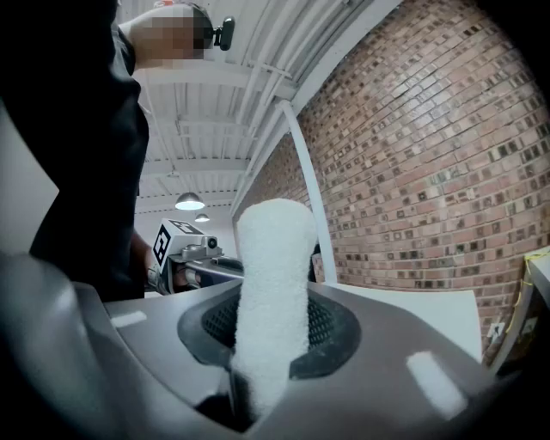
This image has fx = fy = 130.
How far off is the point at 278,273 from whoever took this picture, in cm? about 7.3 cm
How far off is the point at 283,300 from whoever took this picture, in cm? about 6.8 cm
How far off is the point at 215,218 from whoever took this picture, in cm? about 501.9 cm
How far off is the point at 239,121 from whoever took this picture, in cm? about 146.1 cm
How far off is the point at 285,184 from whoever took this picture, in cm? about 165.3 cm
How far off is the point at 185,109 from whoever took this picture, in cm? about 123.1 cm
